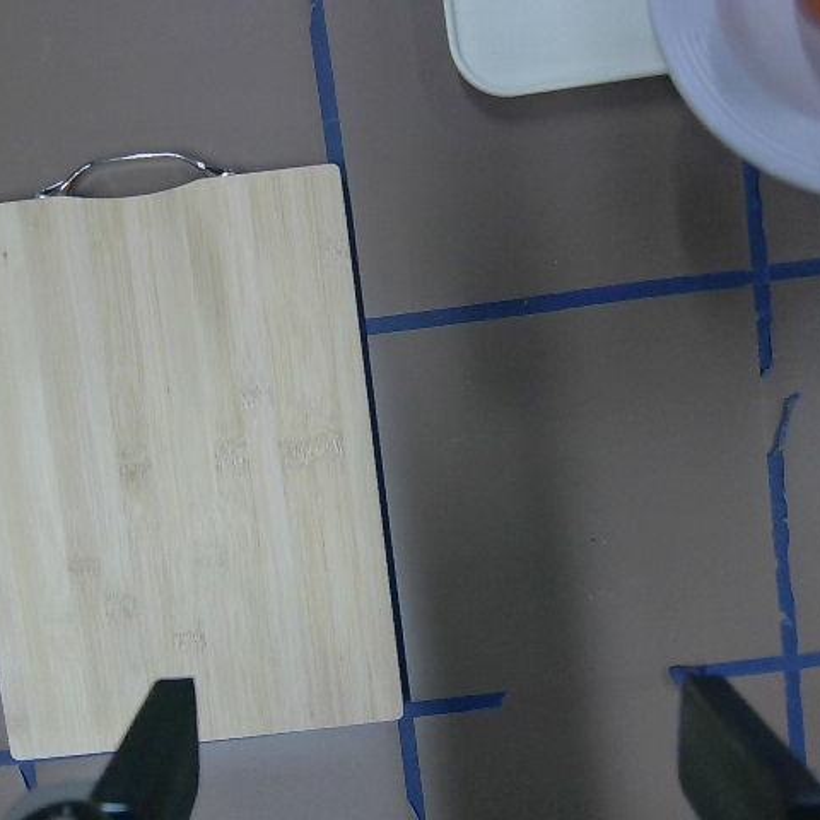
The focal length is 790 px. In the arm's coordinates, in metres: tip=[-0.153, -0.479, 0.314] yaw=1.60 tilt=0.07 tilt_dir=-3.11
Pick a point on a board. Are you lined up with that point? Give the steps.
Board: pixel (158, 371)
Going straight down, the gripper lands at: (395, 486)
Offset right in the image ≈ -0.138 m
Offset up in the image ≈ 0.072 m
Image right, in the arm's axes = (cos(yaw), sin(yaw)) = (cos(1.60), sin(1.60)) = (-0.029, 1.000)
Image up, in the arm's axes = (-sin(yaw), cos(yaw)) = (-1.000, -0.029)
Move = offset right × image right + offset up × image up = -0.138 × (-0.029, 1.000) + 0.072 × (-1.000, -0.029) = (-0.068, -0.140) m
New position = tip + move = (-0.153, -0.479) + (-0.068, -0.140) = (-0.221, -0.619) m
Length of the move = √((-0.068)² + (-0.140)²) = 0.156 m
Lined up (within 0.02 m)? 0.156 ≥ 0.02, so no
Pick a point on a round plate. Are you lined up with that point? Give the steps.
Round plate: pixel (743, 72)
Going straight down, the gripper lands at: (395, 486)
Offset right in the image ≈ 0.154 m
Offset up in the image ≈ 0.197 m
Image right, in the arm's axes = (cos(yaw), sin(yaw)) = (cos(1.60), sin(1.60)) = (-0.029, 1.000)
Image up, in the arm's axes = (-sin(yaw), cos(yaw)) = (-1.000, -0.029)
Move = offset right × image right + offset up × image up = 0.154 × (-0.029, 1.000) + 0.197 × (-1.000, -0.029) = (-0.201, 0.148) m
New position = tip + move = (-0.153, -0.479) + (-0.201, 0.148) = (-0.354, -0.331) m
Length of the move = √((-0.201)² + 0.148²) = 0.250 m
Lined up (within 0.02 m)? 0.250 ≥ 0.02, so no
